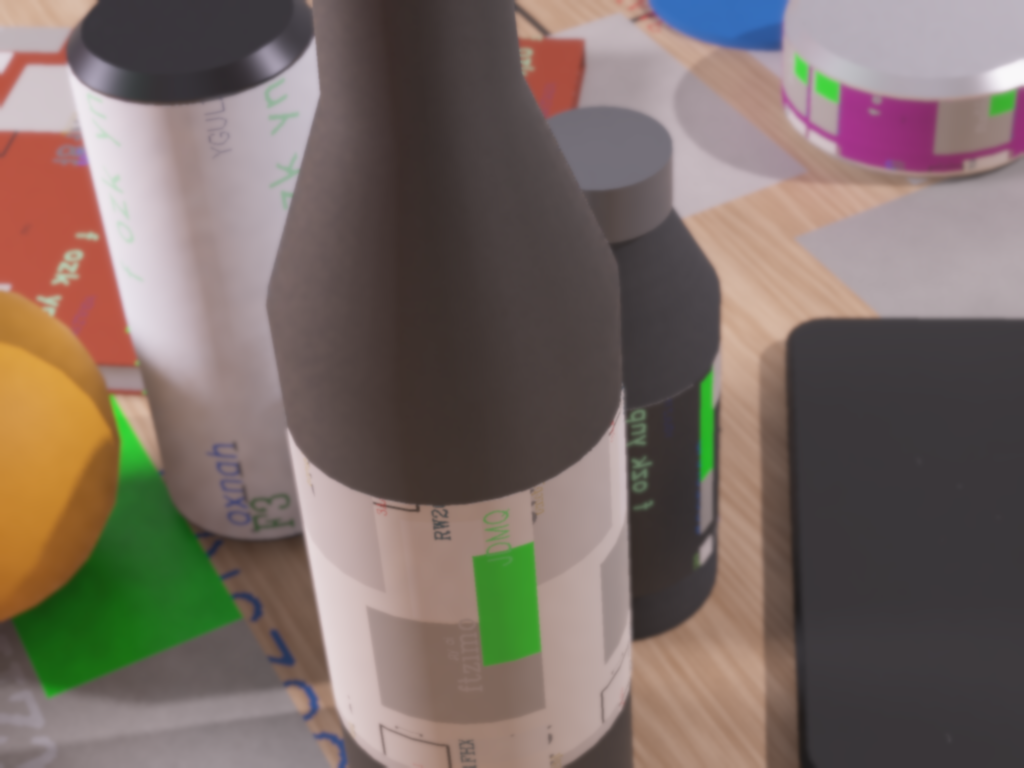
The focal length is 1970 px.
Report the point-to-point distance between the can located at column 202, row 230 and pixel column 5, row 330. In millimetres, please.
approximately 55 millimeters

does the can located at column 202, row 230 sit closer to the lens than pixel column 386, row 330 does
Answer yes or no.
no

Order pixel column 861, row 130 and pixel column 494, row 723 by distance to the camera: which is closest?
pixel column 494, row 723

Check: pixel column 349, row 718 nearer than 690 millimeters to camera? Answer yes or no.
yes

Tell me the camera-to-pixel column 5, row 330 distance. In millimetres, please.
approximately 439 millimeters

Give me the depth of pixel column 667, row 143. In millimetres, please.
approximately 394 millimeters

